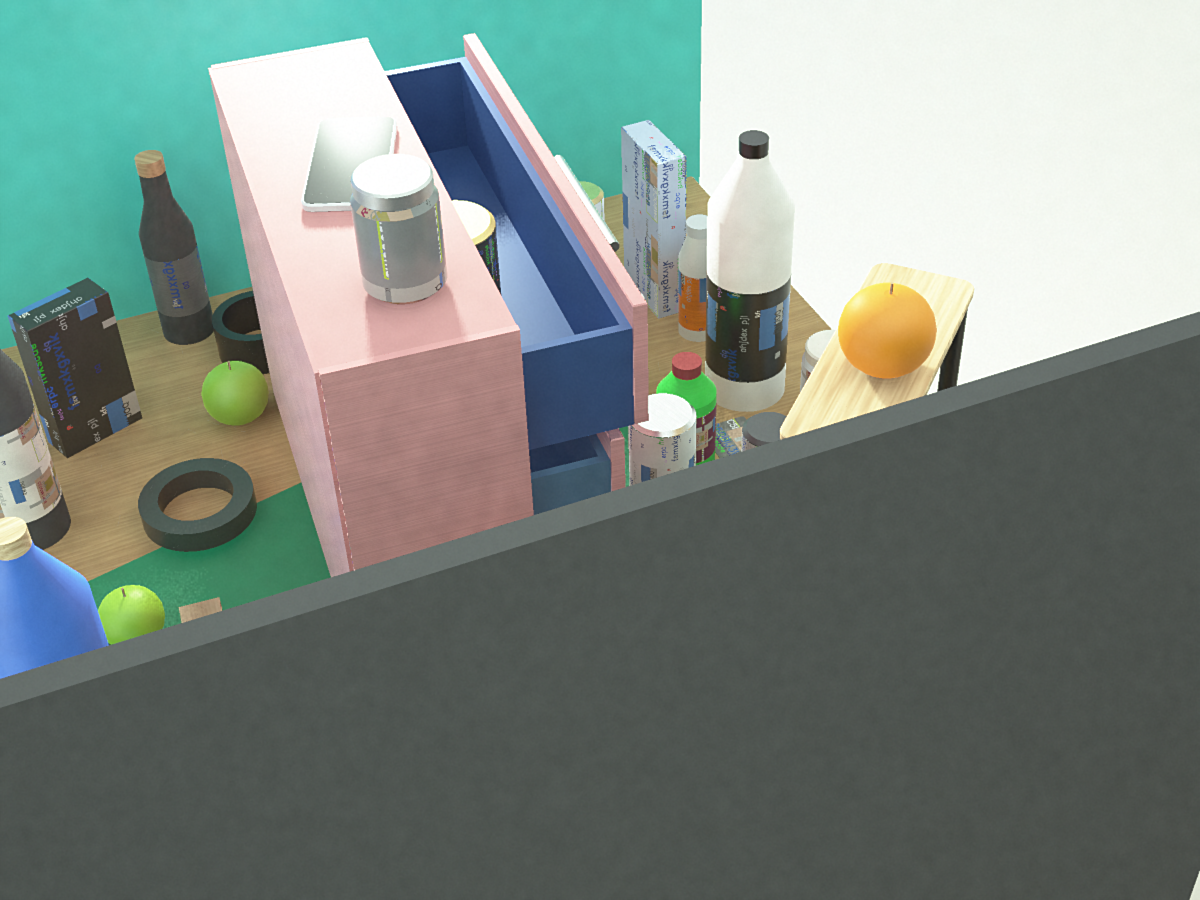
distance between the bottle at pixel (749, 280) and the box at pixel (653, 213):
0.21 meters
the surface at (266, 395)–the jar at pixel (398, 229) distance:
0.61 meters
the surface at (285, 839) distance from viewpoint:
0.97 meters
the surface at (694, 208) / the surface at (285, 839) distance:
1.28 meters
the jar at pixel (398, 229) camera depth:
1.21 meters
